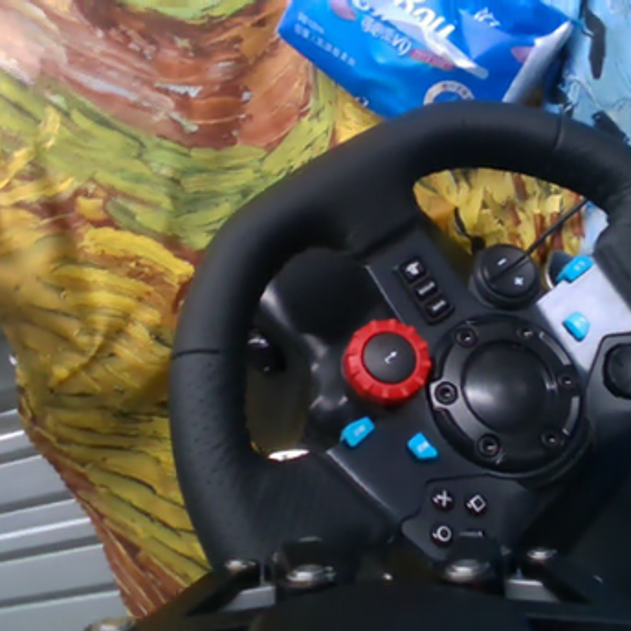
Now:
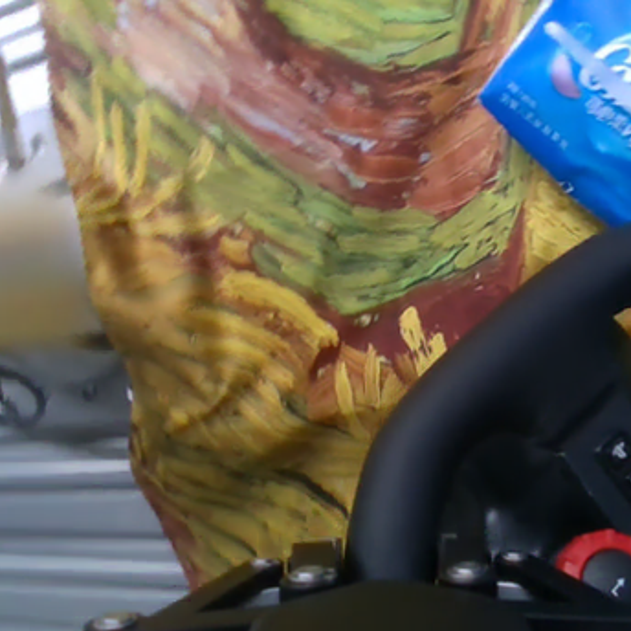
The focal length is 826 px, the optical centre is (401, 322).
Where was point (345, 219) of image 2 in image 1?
[185, 162]
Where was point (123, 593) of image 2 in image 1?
[41, 557]
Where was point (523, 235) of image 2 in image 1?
hidden
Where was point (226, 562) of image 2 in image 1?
[128, 503]
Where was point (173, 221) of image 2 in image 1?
[29, 188]
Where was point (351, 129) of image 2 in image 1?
[178, 79]
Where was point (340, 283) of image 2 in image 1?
[189, 222]
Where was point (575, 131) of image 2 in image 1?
[358, 49]
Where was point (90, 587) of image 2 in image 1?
[3, 555]
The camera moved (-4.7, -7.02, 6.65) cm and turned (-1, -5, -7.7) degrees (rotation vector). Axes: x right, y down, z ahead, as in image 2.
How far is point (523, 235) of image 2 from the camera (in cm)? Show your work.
Match in image 1: hidden, so can't triangulate
Depth by eye ~ 45.7 cm
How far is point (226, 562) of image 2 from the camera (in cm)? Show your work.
Match in image 1: (128, 503)
Lens distortion: small
Corrected for the turn = (128, 503) rotated by (1, 5, 7.7) degrees = (186, 451)
Shift in y = 451 - 562 = -111 px
Pixels from centre = 451 - 322 = 129 px
Depth = (focal length * move down - pixels from centre * move ahead) / shift = (826 * (-7.02) - 129 * 6.65) / (-111) = (-5798.52 - 857.85) / (-111) = -6656.37 / (-111) = 60.0 cm
